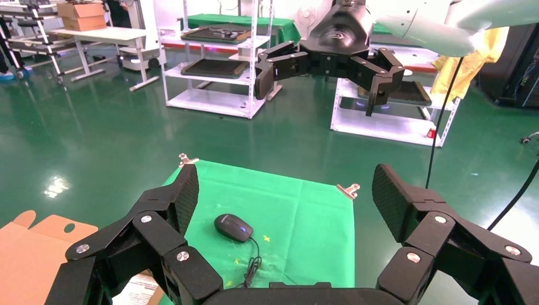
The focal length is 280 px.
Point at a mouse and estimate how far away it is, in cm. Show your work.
Position in the image: (231, 225)
Opposite edges: (217, 217), (248, 238)
Span in the image = sqrt((248 - 217)^2 + (238 - 217)^2) = 37 px
True span: about 9.3 cm
Depth = focal length * true span / span in the image = 280 * 9.3 / 37 = 70.4 cm
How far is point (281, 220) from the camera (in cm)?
75.1
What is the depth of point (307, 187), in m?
0.866
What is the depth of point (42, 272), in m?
0.591
